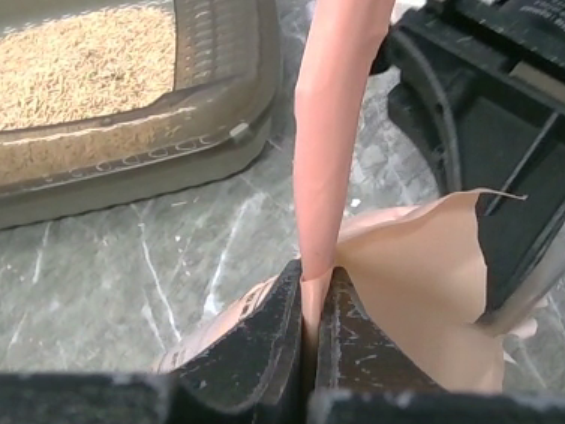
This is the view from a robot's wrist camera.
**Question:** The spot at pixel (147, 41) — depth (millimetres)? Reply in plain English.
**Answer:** The distance between the lens and the spot at pixel (147, 41) is 529 mm.

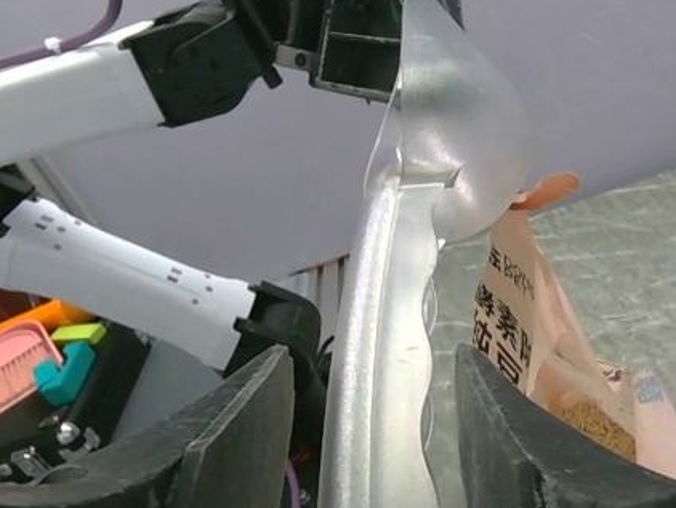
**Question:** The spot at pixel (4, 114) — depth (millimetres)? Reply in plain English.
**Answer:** The distance between the lens and the spot at pixel (4, 114) is 423 mm.

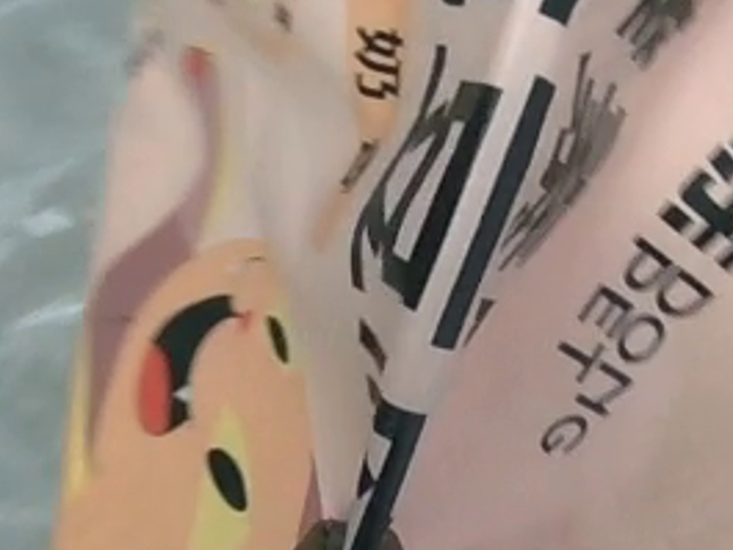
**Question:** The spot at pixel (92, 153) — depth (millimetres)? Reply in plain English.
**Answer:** The distance between the lens and the spot at pixel (92, 153) is 302 mm.

